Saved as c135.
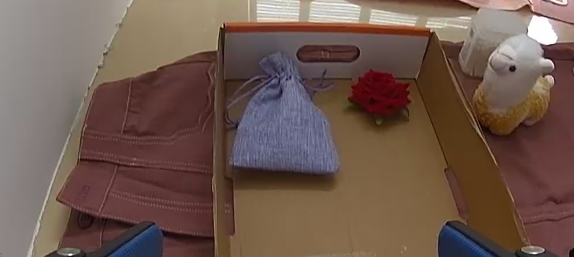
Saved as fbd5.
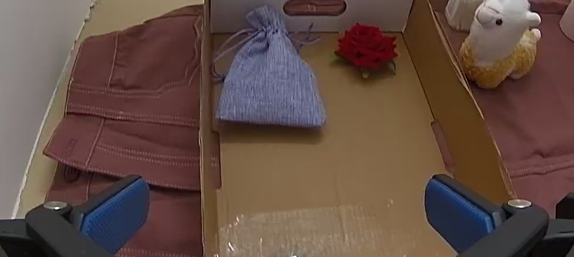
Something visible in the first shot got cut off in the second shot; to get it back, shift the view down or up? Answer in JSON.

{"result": "up"}

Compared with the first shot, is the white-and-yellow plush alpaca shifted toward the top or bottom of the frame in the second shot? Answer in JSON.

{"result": "top"}

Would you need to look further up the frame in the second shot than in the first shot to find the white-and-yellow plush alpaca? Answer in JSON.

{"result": "yes"}

